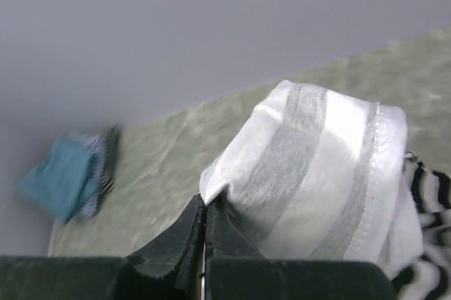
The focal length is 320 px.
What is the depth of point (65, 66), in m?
0.65
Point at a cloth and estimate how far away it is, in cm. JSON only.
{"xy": [60, 183], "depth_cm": 77.1}
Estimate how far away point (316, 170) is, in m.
0.14
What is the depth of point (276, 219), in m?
0.14
